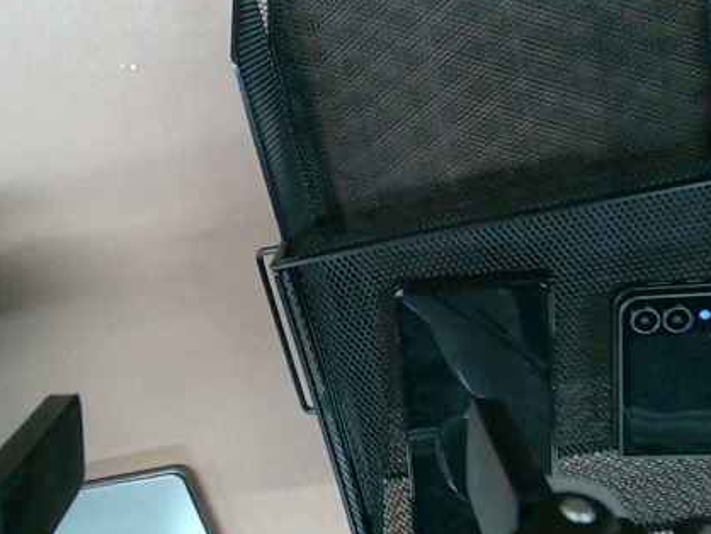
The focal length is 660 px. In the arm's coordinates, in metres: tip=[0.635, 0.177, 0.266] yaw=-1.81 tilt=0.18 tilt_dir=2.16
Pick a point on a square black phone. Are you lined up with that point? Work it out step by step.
Square black phone: at (705, 351)
Where the gripper would land: (331, 251)
Error right in the image ≈ 0.161 m
Error up in the image ≈ -0.047 m
Image right, in the arm's axes = (cos(yaw), sin(yaw)) = (cos(-1.81), sin(-1.81)) = (-0.237, -0.972)
Image up, in the arm's axes = (-sin(yaw), cos(yaw)) = (0.972, -0.237)
Move = error right * image right + error up * image up = 0.161 * (-0.237, -0.972) + (-0.047) * (0.972, -0.237) = (-0.084, -0.145) m
New position = tip + move = (0.635, 0.177) + (-0.084, -0.145) = (0.551, 0.032) m
Distance to move = sqrt((-0.084)^2 + (-0.145)^2) = 0.168 m
Lined up (within 0.02 m)? 0.168 >= 0.02, so no
